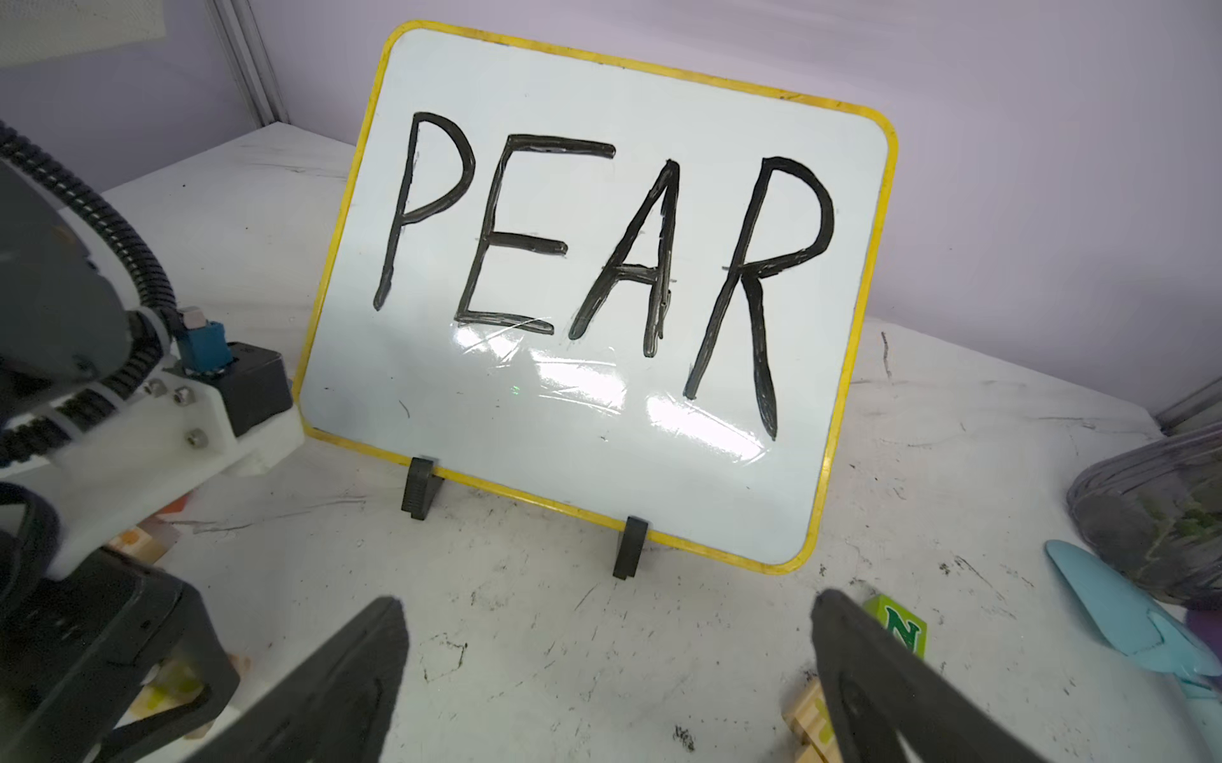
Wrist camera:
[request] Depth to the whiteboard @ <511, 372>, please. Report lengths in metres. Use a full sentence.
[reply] The whiteboard @ <511, 372> is at a depth of 0.280 m.
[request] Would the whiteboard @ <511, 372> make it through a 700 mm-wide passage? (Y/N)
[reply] Y
